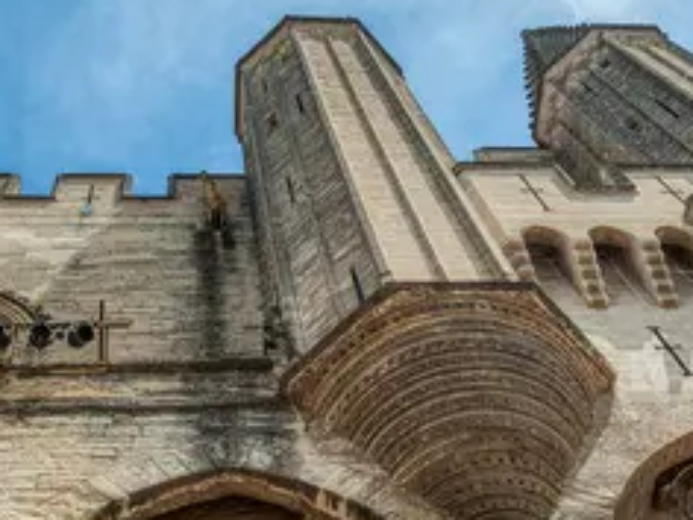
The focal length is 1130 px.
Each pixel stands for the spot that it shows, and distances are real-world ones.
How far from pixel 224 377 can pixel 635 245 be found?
4826 mm

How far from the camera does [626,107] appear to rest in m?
18.5

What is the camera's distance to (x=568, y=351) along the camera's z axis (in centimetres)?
794

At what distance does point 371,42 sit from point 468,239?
720 cm

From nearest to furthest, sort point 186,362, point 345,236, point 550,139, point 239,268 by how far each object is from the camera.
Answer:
point 186,362 → point 345,236 → point 239,268 → point 550,139

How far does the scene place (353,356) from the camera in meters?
7.55

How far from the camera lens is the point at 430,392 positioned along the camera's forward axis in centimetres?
713

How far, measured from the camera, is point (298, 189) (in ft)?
38.0

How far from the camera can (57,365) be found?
8117 mm

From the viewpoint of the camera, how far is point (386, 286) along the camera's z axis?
305 inches

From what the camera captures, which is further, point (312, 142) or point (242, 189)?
point (242, 189)

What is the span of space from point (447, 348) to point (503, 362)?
375 millimetres

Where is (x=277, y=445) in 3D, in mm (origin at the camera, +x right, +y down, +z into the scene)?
(-446, 1195, 7255)

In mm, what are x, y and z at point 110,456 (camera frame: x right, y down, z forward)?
(-1489, 1240, 7083)

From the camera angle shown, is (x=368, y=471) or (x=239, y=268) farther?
(x=239, y=268)

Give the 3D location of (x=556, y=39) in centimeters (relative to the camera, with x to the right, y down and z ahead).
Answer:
(419, -436, 2306)

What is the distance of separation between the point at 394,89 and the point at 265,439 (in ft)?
23.7

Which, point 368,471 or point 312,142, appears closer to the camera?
point 368,471

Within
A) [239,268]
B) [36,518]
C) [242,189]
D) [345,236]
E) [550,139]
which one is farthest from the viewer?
[550,139]

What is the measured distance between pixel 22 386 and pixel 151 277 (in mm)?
3697

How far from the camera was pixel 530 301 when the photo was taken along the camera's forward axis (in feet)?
25.9

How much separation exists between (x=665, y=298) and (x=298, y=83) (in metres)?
5.75

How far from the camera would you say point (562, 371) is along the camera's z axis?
7675 mm
